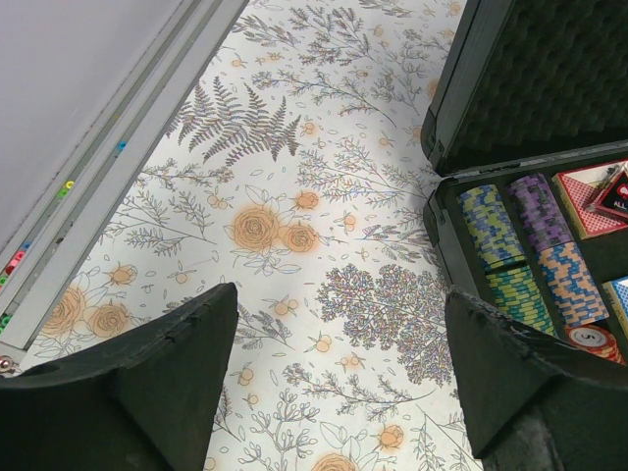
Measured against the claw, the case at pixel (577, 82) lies right.
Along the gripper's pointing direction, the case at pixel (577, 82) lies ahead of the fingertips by 24.5 centimetres.
